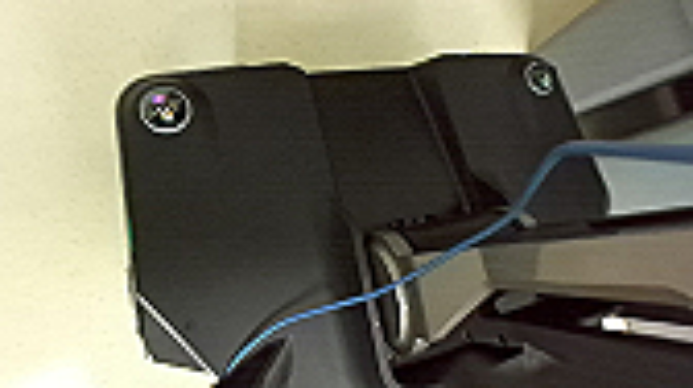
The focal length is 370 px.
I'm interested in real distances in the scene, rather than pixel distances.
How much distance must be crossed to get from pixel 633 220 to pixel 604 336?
0.076 metres

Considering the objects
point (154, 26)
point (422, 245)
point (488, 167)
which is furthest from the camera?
point (154, 26)

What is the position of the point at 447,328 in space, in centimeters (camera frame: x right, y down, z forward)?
(8.4, 11.2, 31.1)

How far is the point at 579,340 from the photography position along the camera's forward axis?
0.217 meters

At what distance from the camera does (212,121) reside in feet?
1.401

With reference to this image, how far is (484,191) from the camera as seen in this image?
49.7 centimetres

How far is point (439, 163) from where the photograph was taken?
52.6 centimetres

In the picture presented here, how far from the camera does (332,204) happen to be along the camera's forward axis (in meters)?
0.427

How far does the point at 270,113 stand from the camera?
0.445 metres

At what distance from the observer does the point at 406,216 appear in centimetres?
47.8

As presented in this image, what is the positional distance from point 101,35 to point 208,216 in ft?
1.700

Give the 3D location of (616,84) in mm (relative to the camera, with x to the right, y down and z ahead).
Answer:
(586, -238, 811)

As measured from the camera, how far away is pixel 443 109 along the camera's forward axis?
1.734 ft

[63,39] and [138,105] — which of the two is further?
[63,39]

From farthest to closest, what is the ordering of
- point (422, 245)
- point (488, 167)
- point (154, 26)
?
point (154, 26) → point (488, 167) → point (422, 245)

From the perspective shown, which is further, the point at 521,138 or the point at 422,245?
the point at 521,138

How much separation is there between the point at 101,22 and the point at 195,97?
0.432m

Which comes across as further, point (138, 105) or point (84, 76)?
point (84, 76)

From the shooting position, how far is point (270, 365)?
10.5cm

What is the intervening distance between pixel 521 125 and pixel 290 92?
0.340 meters

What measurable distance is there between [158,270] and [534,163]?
1.645ft

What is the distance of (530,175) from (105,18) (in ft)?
2.566

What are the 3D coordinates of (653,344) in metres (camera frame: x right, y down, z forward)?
(0.153, 0.075, 0.186)
